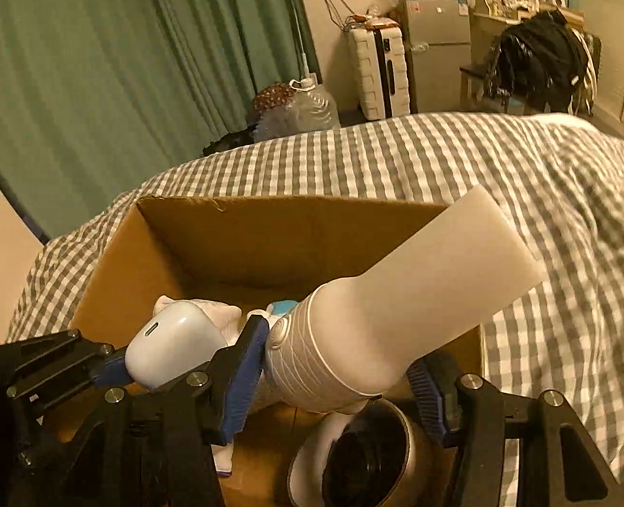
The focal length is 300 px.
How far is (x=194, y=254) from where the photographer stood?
21.8 centimetres

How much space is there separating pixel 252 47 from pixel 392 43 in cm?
100.9

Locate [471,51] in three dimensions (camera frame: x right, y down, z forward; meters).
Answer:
(0.976, -1.271, 1.318)

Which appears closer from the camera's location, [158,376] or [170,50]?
[158,376]

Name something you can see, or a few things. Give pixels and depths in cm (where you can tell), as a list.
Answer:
- white squeeze tube (410, 303): 7.0 cm
- water jug (311, 109)
- bed stand green curtains (143, 45): 117.2 cm
- checked bedspread (597, 260)
- dark bowl (363, 466)

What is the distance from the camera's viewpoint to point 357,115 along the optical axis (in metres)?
1.815

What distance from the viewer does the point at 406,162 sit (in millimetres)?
293

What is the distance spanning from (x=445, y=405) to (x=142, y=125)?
1588mm

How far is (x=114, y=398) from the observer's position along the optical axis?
6.4 cm

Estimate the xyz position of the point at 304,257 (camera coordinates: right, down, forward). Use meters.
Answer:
(-0.005, 0.002, 0.200)

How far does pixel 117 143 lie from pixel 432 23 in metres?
1.717

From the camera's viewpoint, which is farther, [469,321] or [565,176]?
[565,176]

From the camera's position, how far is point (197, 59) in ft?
5.323

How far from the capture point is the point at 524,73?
74.2 cm

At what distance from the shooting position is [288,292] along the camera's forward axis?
9.48 inches

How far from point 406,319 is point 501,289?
1.00 inches

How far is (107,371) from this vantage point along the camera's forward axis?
10.4 cm

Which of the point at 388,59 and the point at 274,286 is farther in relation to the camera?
the point at 388,59
